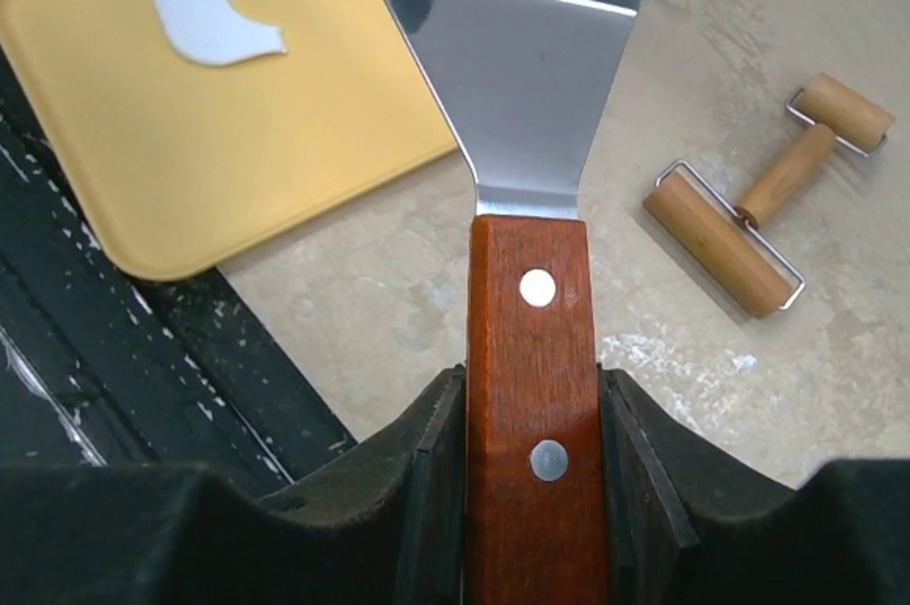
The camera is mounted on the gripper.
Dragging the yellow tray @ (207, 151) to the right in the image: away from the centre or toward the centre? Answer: Toward the centre
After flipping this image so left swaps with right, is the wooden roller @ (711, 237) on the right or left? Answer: Left
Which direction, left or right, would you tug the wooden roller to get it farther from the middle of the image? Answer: Right
